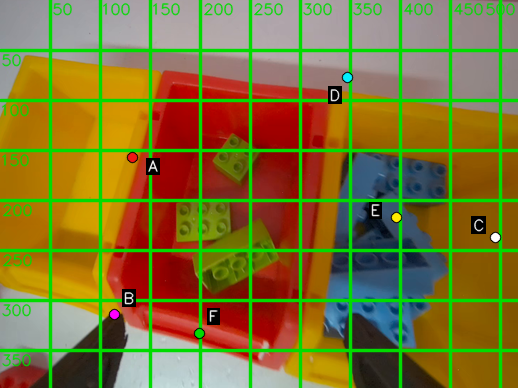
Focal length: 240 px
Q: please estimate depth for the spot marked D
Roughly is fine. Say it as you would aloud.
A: two hundred fifty-four millimetres
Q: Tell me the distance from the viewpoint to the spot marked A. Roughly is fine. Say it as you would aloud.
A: one hundred fifty-seven millimetres
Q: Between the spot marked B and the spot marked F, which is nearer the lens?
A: the spot marked B
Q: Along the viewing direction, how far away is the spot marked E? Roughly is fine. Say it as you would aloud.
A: one hundred eighty-nine millimetres
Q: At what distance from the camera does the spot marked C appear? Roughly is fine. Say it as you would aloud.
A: one hundred seventy-three millimetres
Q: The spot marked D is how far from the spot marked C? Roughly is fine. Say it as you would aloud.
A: one hundred seventy-one millimetres
